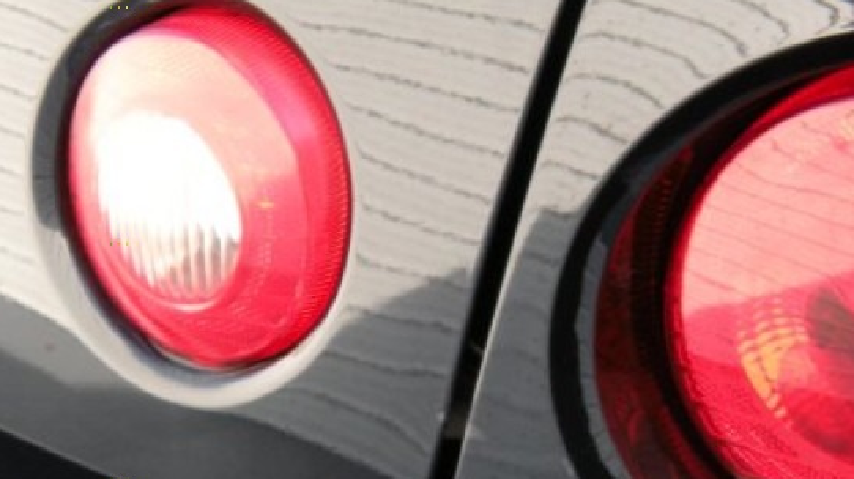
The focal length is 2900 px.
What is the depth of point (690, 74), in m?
0.785
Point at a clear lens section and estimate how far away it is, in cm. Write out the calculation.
Pixel: (169, 207)
Endpoints: (126, 115), (210, 298)
Size in the image = √((210 - 126)² + (298 - 115)²) = 201 px
Real size ≈ 6.0 cm
Depth = focal length · real size / size in the image = 2900 · 6.0 / 201 = 86.6 cm
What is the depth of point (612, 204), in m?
0.806
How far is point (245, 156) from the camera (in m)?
0.841
